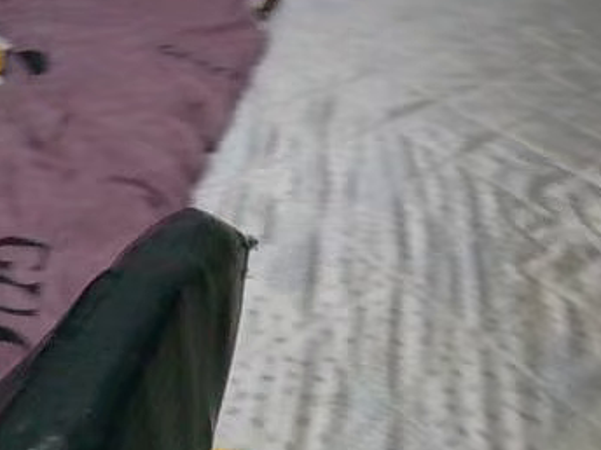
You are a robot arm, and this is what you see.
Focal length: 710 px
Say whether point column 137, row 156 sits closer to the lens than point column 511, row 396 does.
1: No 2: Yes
1
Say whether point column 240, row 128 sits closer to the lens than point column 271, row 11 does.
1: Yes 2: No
1
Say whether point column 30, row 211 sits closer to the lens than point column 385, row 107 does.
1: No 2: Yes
2
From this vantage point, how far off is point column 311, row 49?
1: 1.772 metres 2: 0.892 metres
2
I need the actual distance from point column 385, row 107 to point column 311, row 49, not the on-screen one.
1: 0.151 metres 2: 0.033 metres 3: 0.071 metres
1
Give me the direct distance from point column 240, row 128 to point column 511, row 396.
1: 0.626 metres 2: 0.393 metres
2
